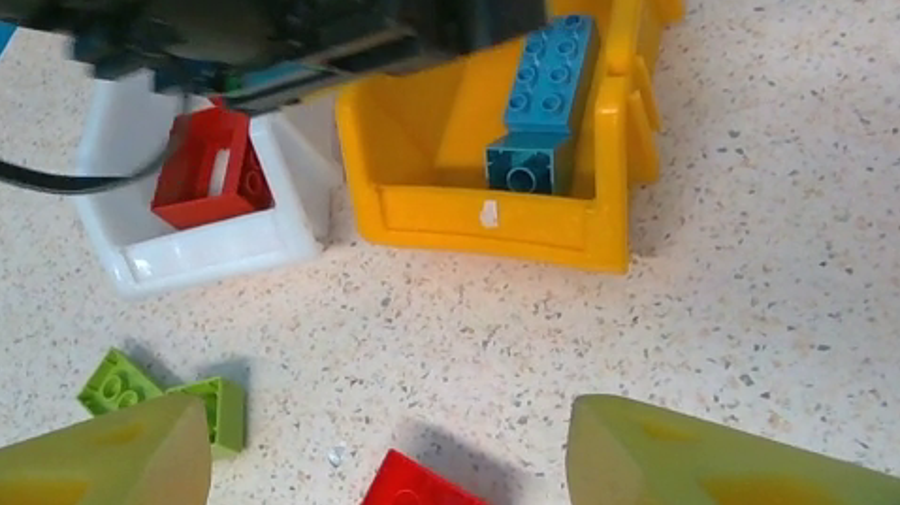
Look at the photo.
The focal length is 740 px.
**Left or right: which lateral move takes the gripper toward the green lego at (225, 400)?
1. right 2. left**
2.

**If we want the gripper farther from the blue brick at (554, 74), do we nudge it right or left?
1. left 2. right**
1.

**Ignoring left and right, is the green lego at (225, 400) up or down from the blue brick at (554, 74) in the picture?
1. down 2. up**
1.

